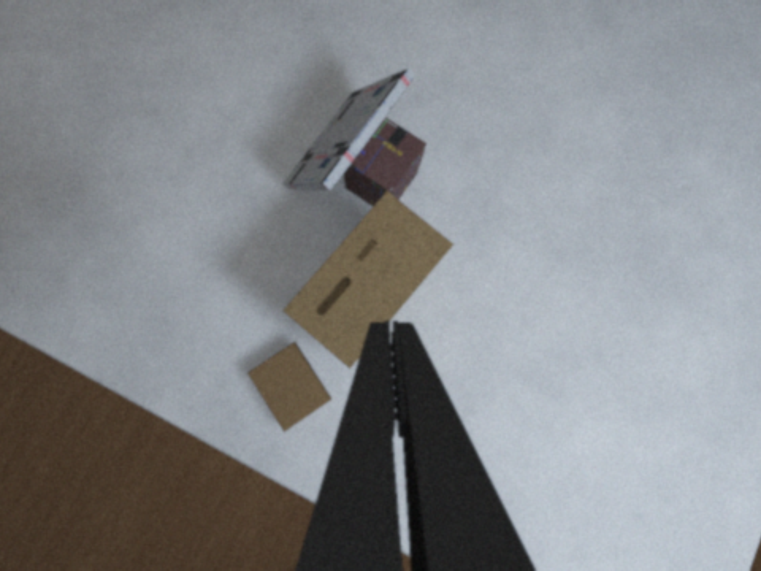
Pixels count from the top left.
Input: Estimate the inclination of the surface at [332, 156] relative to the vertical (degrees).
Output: 35 degrees
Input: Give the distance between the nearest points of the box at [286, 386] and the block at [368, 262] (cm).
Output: 1.6 centimeters
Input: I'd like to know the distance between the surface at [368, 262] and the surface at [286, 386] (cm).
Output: 12.2 centimeters
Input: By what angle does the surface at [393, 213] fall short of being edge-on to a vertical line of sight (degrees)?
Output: 90 degrees
